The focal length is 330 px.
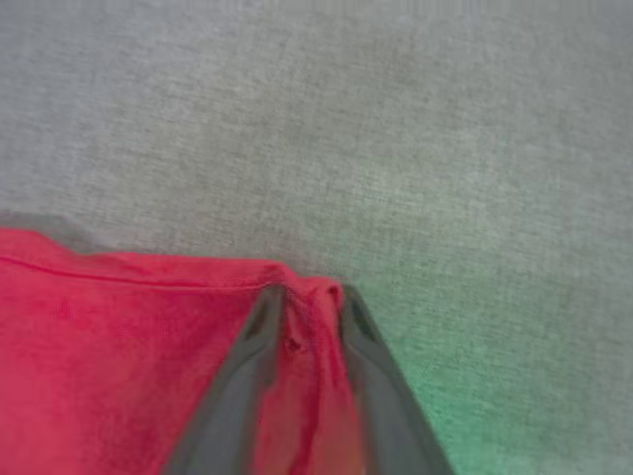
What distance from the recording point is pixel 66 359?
0.08 metres

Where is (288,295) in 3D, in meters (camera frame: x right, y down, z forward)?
(-0.008, 0.016, 0.090)

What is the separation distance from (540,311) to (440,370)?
39mm

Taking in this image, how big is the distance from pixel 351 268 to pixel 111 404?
0.08 meters

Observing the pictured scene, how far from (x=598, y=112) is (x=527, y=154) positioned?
1.49 inches

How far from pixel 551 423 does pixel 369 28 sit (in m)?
0.15

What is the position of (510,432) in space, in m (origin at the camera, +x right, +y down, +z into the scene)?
(0.060, 0.060, 0.099)

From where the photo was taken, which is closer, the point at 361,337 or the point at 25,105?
the point at 361,337

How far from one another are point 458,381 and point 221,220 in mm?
89

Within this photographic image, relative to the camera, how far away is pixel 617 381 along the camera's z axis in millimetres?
105

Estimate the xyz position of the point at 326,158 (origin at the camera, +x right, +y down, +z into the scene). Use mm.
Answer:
(3, -27, 108)

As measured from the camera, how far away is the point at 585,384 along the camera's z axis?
4.09 inches

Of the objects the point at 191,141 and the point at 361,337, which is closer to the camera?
the point at 361,337

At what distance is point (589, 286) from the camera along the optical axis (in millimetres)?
109

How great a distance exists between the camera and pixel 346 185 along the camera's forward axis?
107 millimetres

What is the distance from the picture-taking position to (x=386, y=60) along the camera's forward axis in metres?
0.12

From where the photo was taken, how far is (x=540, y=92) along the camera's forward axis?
121mm

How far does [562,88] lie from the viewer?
12.3 cm

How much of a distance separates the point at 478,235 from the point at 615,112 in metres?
0.08

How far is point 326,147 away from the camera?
109 mm

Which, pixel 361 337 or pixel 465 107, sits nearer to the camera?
pixel 361 337
